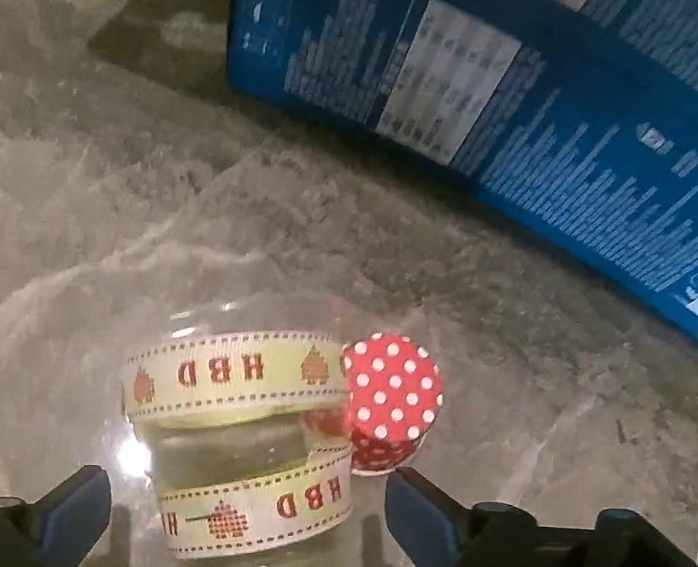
the point at (286, 266) z distance from camera	22.3 centimetres
farther from viewpoint the point at (594, 279) vs the point at (576, 437)	the point at (594, 279)
the point at (101, 225)–the point at (598, 391) distance	22.1 centimetres
lens-to-point at (447, 368) distance	22.2 centimetres
